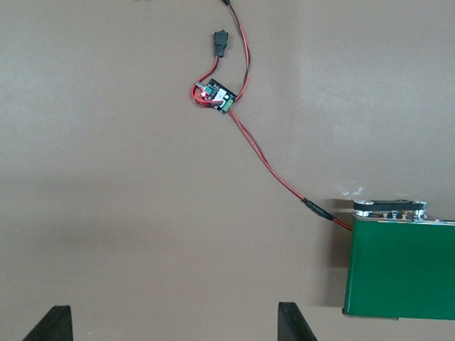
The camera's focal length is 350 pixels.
1. Moving forward 50 cm along where it's aimed, does the hand stay short of the small circuit board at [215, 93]? Yes or no?
No.
2. Please say if the small circuit board is on the left or right of the tool.
Right.
3. In the wrist camera image, does the gripper need to move up or down to point straight at the small circuit board?
Up.
